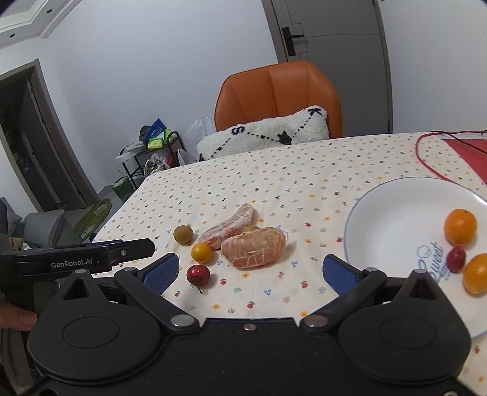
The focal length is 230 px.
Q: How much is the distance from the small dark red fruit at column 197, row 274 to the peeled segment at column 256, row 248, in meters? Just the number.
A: 0.069
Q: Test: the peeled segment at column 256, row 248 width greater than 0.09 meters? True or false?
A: False.
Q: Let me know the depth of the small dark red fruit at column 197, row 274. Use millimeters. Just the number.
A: 229
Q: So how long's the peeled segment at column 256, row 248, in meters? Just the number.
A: 0.071
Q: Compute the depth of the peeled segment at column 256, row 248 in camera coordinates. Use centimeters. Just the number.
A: 23.6
